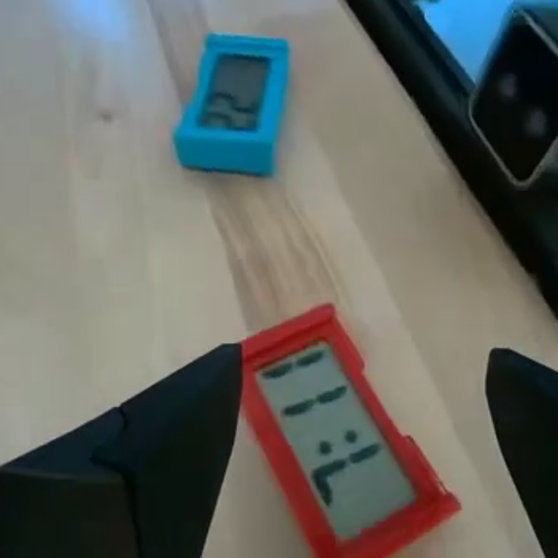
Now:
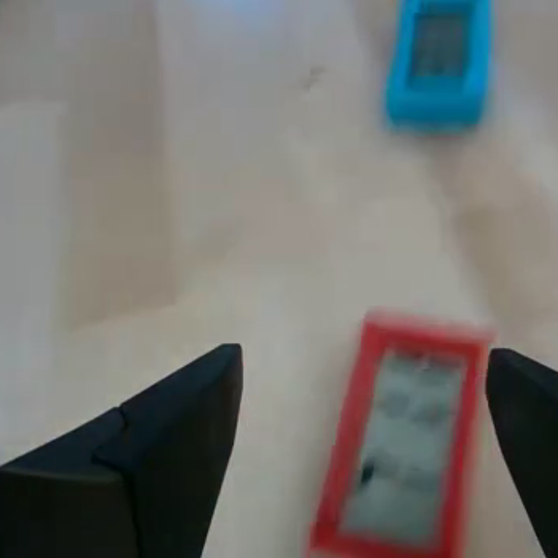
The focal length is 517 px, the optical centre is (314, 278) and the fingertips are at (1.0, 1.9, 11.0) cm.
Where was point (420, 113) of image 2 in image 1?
[212, 154]
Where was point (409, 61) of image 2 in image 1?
[204, 100]
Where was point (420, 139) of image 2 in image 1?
[211, 181]
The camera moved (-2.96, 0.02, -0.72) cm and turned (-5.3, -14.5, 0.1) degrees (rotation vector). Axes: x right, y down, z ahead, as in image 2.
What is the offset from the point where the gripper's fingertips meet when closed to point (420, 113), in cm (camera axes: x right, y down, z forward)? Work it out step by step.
Same point in image 1: (212, 154)
Lens distortion: small
With the camera's turn undone = (212, 154) rotated by (5.3, 14.5, -0.1) degrees = (343, 105)
Parallax in x = 343 − 420 = -77 px
Pixels from centre = 343 − 314 = 29 px
Depth = (focal length × move right − pixels from centre × move ahead) ÷ parallax = (517 × (-2.96) − 29 × (-0.72)) ÷ (-77) = (-1530.32 − (-20.88)) ÷ (-77) = -1509.44 ÷ (-77) = 19.6 cm
Right of the camera = (x − centre x) × depth ÷ focal length = (420 − 314) × 19.6 ÷ 517 = 4.0 cm
Down from the camera = (y − centre y) × depth ÷ focal length = (113 − 278) × 19.6 ÷ 517 = -6.3 cm
From the fingertips = (right, down, depth) − fingertips = (4.0, -6.3, 19.6) − (1.0, 1.9, 11.0) = (3.0, -8.2, 8.6) cm
If I closed now, would that point be between the fingertips? no
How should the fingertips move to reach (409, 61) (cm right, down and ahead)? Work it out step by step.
Same point in image 1: (204, 100)
Lens distortion: small
With the camera's turn undone = (204, 100) rotated by (5.3, 14.5, -0.1) degrees = (335, 49)
Parallax in x = 335 − 409 = -74 px
Pixels from centre = 335 − 314 = 21 px
Depth = (focal length × move right − pixels from centre × move ahead) ÷ parallax = (517 × (-2.96) − 21 × (-0.72)) ÷ (-74) = (-1530.32 − (-15.12)) ÷ (-74) = -1515.2 ÷ (-74) = 20.5 cm
Right of the camera = (x − centre x) × depth ÷ focal length = (409 − 314) × 20.5 ÷ 517 = 3.8 cm
Down from the camera = (y − centre y) × depth ÷ focal length = (61 − 278) × 20.5 ÷ 517 = -8.6 cm
From the fingertips = (right, down, depth) − fingertips = (3.8, -8.6, 20.5) − (1.0, 1.9, 11.0) = (2.8, -10.5, 9.5) cm
If I closed now, would that point be between the fingertips? no
